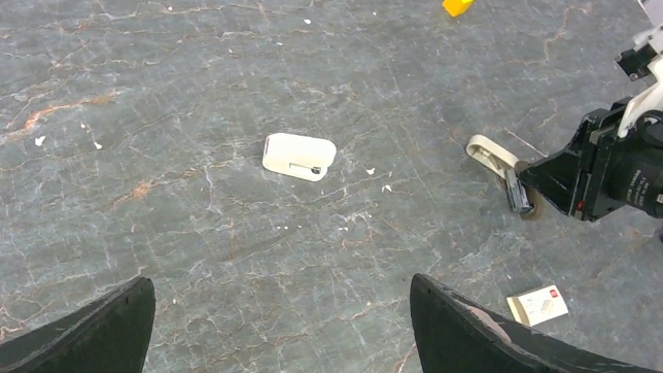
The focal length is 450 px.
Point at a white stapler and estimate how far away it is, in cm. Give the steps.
Pixel: (299, 157)
Edge pixels: (263, 151), (331, 162)
Apparent size = sqrt((331 - 263)**2 + (162 - 151)**2) = 69 px
True size ~ 6.5 cm
Depth = focal length * true size / apparent size = 450 * 6.5 / 69 = 42.4 cm
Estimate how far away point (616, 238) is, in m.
0.530
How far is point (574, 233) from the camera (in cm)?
51.5
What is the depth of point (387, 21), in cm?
56.2
